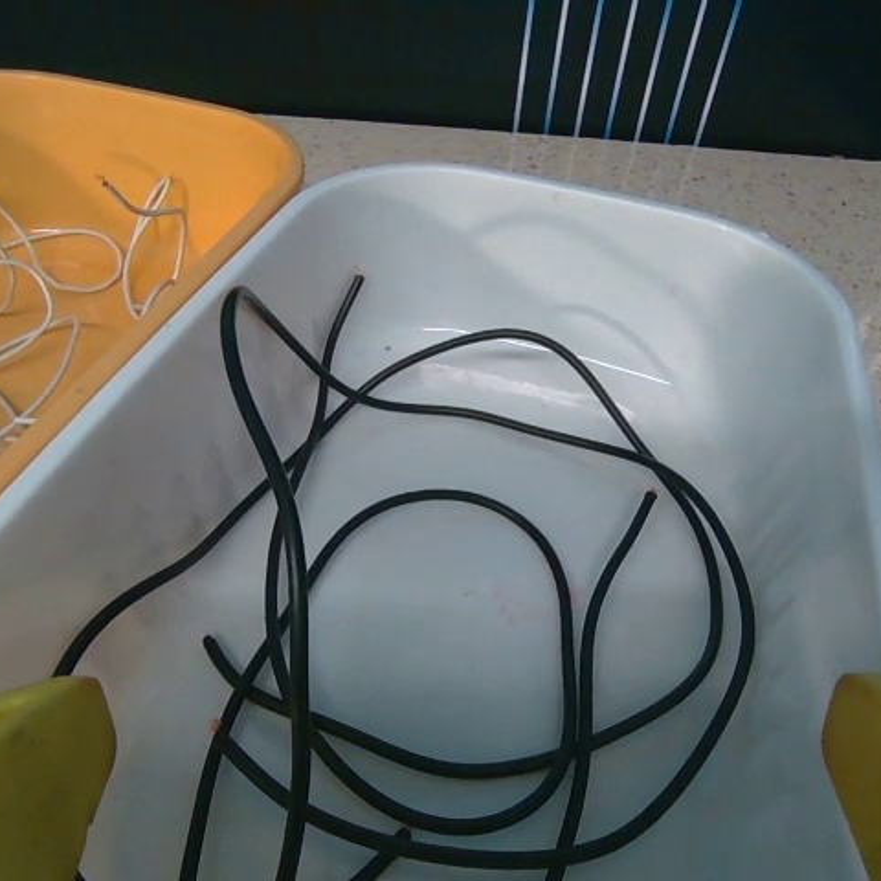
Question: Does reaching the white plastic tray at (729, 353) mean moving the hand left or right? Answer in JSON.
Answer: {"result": "right"}

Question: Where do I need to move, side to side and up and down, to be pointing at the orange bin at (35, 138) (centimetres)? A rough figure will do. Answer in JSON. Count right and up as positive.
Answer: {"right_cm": -16, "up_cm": 6}

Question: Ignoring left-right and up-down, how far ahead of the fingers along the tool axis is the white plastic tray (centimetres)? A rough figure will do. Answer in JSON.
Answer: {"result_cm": 15}

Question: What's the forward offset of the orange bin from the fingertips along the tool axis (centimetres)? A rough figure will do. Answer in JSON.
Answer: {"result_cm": 23}

